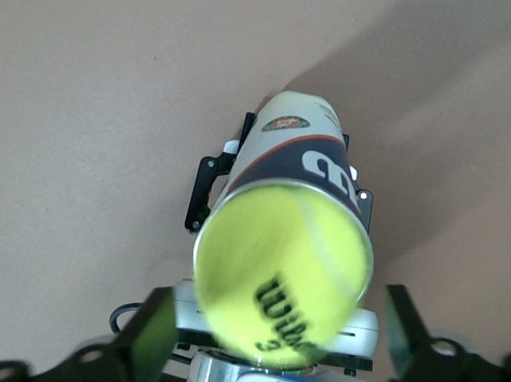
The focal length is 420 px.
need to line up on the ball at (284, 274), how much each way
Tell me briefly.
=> 0.3 centimetres right and 2.2 centimetres up should do it.
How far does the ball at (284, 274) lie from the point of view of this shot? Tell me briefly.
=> It's about 13.4 centimetres away.
